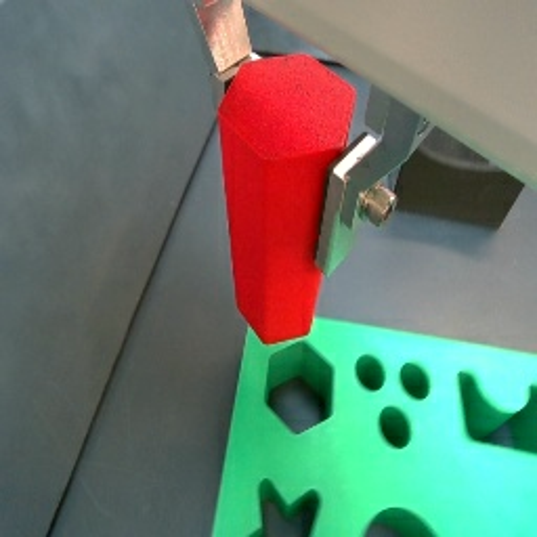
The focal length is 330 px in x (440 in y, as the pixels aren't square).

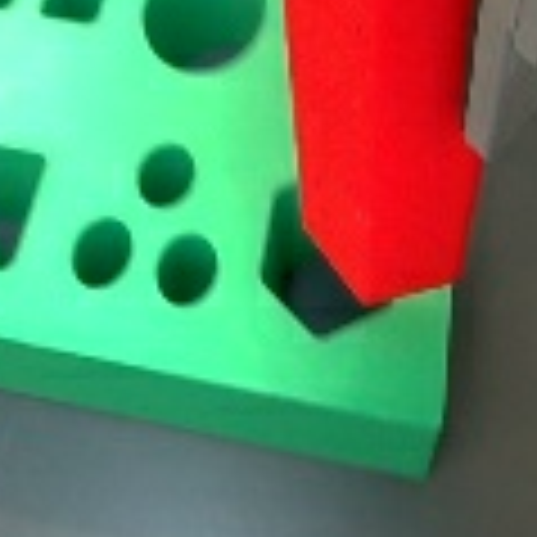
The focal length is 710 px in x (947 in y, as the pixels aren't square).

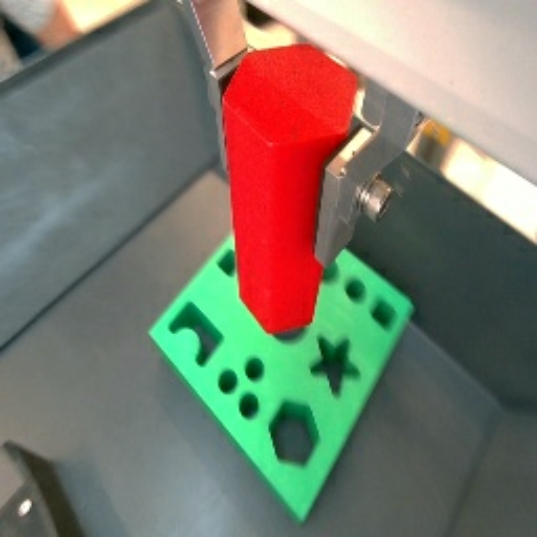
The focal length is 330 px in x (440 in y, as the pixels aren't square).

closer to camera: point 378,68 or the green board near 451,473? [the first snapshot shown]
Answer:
point 378,68
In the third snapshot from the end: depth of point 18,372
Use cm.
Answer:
23.5
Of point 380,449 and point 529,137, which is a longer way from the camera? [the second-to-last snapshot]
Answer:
point 529,137
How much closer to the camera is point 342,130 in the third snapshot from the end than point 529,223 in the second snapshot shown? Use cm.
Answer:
19.3
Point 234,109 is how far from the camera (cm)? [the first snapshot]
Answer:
11.7
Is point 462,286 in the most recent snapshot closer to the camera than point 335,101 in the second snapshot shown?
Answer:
No.
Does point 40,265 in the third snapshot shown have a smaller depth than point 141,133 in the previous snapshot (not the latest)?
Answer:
No.
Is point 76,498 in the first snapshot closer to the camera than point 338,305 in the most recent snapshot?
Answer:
Yes.
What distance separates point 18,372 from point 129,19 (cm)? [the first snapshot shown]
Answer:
30.1
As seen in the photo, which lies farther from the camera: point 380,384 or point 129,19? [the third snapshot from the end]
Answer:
point 129,19
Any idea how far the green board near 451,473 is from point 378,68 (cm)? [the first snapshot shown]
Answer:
21.3
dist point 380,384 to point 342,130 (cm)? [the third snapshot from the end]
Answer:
17.8
